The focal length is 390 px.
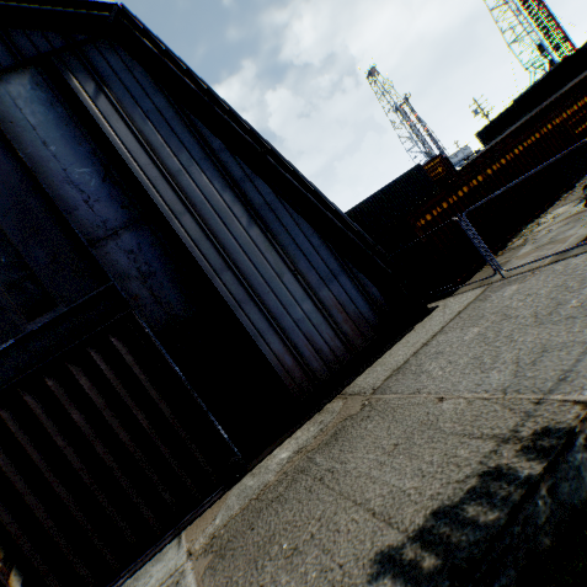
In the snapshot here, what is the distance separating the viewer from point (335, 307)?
33.7 feet

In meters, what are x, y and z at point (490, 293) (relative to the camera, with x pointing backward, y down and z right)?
(-9.03, 0.02, 4.39)

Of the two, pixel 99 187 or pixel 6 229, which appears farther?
pixel 99 187

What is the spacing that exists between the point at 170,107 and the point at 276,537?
9.85 m

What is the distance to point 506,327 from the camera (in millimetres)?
6752

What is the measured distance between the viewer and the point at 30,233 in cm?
819

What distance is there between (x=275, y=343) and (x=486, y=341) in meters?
4.64

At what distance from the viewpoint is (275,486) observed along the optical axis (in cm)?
675

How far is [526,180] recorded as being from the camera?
15.7m

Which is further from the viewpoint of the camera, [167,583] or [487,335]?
[487,335]

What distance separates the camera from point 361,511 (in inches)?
179

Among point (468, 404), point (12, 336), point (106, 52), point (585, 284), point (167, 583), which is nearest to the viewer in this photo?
point (468, 404)

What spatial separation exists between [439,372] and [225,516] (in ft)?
15.1

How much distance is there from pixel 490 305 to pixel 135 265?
7.72 m

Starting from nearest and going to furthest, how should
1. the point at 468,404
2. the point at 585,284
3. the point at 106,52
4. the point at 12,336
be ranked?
the point at 468,404
the point at 585,284
the point at 12,336
the point at 106,52

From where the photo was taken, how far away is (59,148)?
29.4ft

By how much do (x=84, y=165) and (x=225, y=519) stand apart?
819cm

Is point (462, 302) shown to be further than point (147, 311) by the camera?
Yes

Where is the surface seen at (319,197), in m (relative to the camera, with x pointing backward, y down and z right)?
(-10.49, -2.50, 0.65)

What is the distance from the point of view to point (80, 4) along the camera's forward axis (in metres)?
9.70

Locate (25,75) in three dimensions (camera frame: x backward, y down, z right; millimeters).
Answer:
(-9115, -5022, -6219)

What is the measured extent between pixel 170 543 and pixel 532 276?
9038 mm

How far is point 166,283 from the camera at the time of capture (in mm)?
9003
